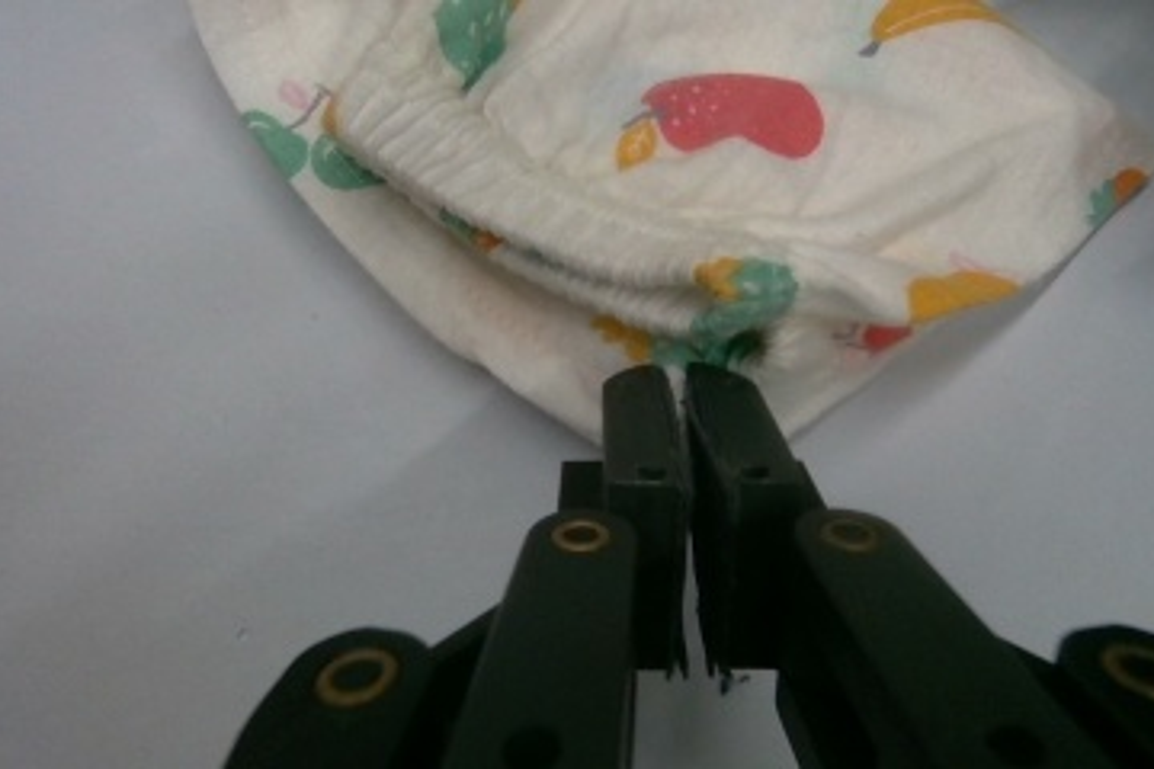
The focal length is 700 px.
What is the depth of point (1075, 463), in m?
0.13
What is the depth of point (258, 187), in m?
0.14
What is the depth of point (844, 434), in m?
0.13
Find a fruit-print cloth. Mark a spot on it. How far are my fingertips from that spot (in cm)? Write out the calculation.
Where the fingertips would meet: pixel (662, 431), depth ≈ 11.4 cm
Fruit-print cloth: pixel (732, 184), depth ≈ 11.2 cm
Ahead = object depth - fingertip depth = 11.2 - 11.4 = -0.2 cm
Right of the fingertips ≈ 1.1 cm
Down from the fingertips ≈ -4.0 cm
Distance = √(ahead² + right² + down²) = √((-0.2)² + 1.1² + (-4.0)²) = 4.2 cm
